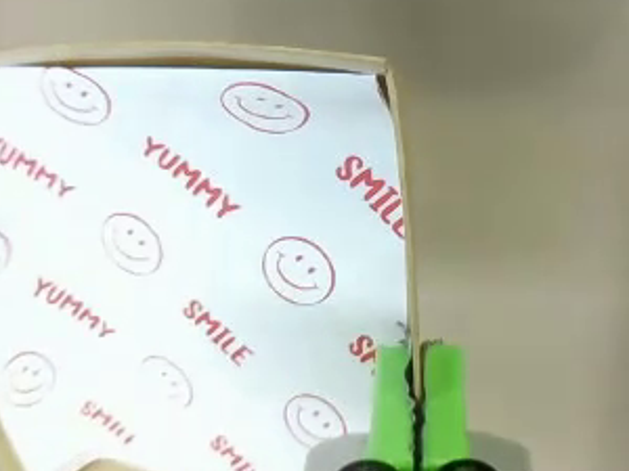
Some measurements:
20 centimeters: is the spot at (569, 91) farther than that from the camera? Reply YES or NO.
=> YES
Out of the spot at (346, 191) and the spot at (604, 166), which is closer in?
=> the spot at (346, 191)
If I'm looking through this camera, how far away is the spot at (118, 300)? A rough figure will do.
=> 17 centimeters
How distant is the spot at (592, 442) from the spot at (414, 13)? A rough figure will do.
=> 26 centimeters
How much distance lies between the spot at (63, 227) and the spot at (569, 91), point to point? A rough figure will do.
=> 28 centimeters
